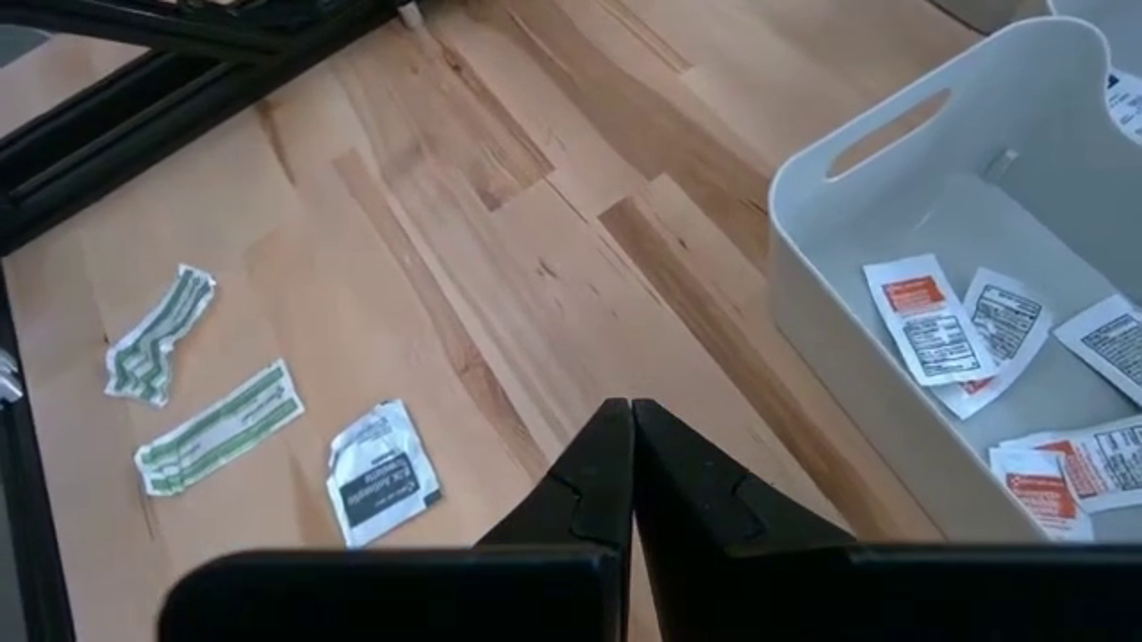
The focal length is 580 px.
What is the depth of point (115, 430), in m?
0.304
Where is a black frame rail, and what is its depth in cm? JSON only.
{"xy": [232, 50], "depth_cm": 35.0}
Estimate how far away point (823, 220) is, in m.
0.248
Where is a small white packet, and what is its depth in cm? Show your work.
Position in the image: (941, 345)
Opposite edges: (900, 261), (959, 381)
Size in pixels = sqrt((959 - 900)^2 + (381 - 261)^2) = 134 px
Real size: about 5.9 cm
Depth = focal length * real size / size in pixels = 580 * 5.9 / 134 = 25.5 cm
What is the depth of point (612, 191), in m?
0.308
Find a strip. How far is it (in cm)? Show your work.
Position in the image: (207, 443)
Opposite edges: (143, 481), (293, 386)
Size in pixels = sqrt((293 - 143)^2 + (481 - 386)^2) = 178 px
Real size: about 8.6 cm
Depth = focal length * real size / size in pixels = 580 * 8.6 / 178 = 28.0 cm
